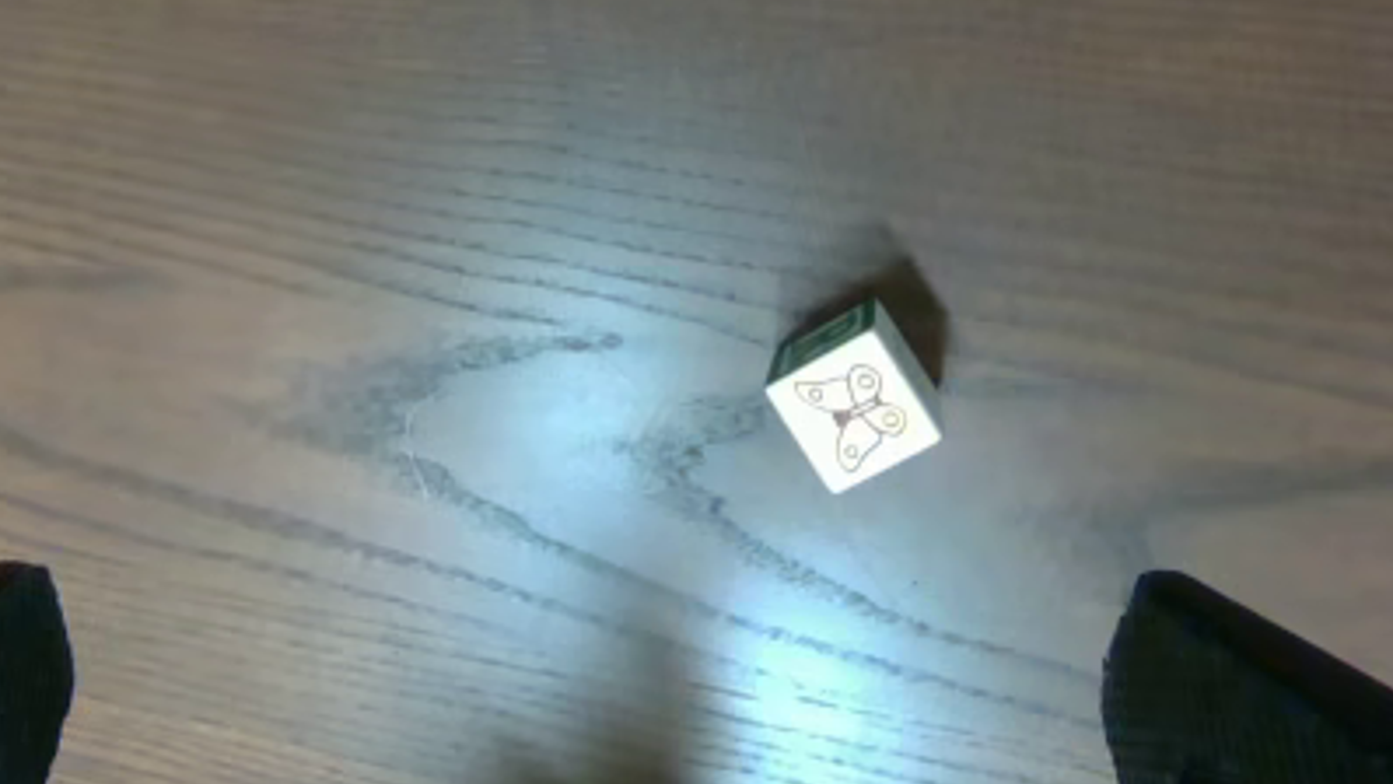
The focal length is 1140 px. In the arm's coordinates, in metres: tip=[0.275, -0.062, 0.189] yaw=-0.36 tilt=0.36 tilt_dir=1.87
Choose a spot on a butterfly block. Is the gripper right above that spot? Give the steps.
Butterfly block: at (852, 386)
Spot straight below the gripper: (750, 224)
Error right in the picture ≈ 0.027 m
Error up in the picture ≈ -0.032 m
Picture right, in the arm's axes = (cos(yaw), sin(yaw)) = (cos(-0.36), sin(-0.36)) = (0.936, -0.352)
Picture up, in the arm's axes = (-sin(yaw), cos(yaw)) = (0.352, 0.936)
Move = error right × picture right + error up × picture up = 0.027 × (0.936, -0.352) + (-0.032) × (0.352, 0.936) = (0.014, -0.039) m
Goal = tip + move = (0.275, -0.062) + (0.014, -0.039) = (0.289, -0.101) m
Distance to move = √(0.014² + (-0.039)²) = 0.041 m
Lined up (within 0.02 m)? 0.041 ≥ 0.02, so no
